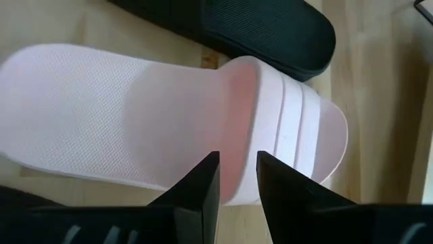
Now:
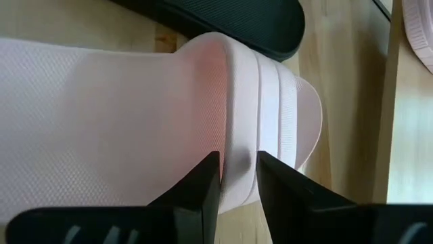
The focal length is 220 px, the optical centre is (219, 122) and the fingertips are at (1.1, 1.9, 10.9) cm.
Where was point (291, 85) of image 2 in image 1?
[314, 106]
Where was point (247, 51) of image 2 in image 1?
[275, 73]
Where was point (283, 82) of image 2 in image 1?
[307, 102]
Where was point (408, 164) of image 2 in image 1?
out of view
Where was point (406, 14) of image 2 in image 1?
out of view
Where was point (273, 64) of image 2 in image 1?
[298, 86]
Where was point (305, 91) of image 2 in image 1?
[330, 112]
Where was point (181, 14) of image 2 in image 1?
[224, 40]
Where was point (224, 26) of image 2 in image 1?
[260, 47]
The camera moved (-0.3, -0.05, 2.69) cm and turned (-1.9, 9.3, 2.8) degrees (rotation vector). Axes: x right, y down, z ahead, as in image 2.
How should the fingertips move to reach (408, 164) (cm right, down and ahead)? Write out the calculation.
Match in image 1: out of view, so can't triangulate
Estimated depth ≈ 23.1 cm
Right of the camera ≈ 20.1 cm
Down from the camera ≈ 4.4 cm
Offset = (right, down, depth) - fingertips = (20.1, 4.4, 23.1) - (1.1, 1.9, 10.9) = (19.0, 2.5, 12.2) cm
If I closed now, would that point be between the fingertips? no
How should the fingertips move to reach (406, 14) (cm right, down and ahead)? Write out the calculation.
Match in image 1: out of view, so can't triangulate
Estimated depth ≈ 23.6 cm
Right of the camera ≈ 20.3 cm
Down from the camera ≈ -11.8 cm
Offset = (right, down, depth) - fingertips = (20.3, -11.8, 23.6) - (1.1, 1.9, 10.9) = (19.2, -13.7, 12.7) cm
If I closed now, would that point be between the fingertips? no
